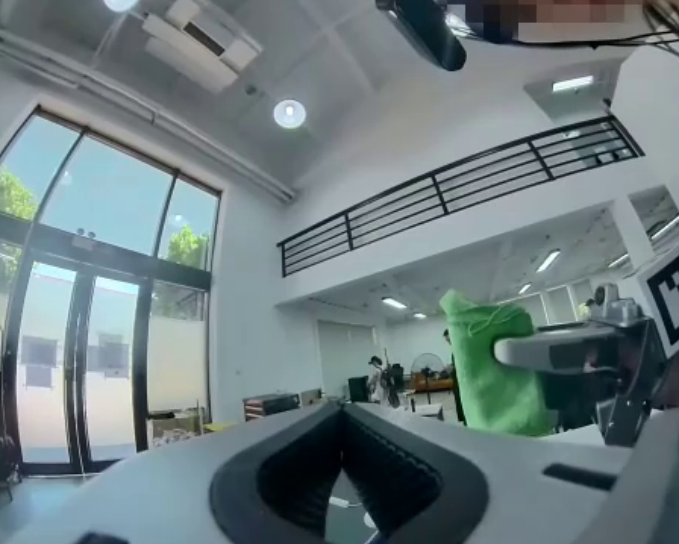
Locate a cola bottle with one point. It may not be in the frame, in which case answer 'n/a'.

n/a

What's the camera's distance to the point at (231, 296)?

The camera sees the point at (231, 296) at a depth of 3.36m.

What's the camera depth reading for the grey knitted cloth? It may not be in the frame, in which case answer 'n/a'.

n/a

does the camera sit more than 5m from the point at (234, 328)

nope

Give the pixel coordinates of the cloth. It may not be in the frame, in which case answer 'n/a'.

(497, 365)

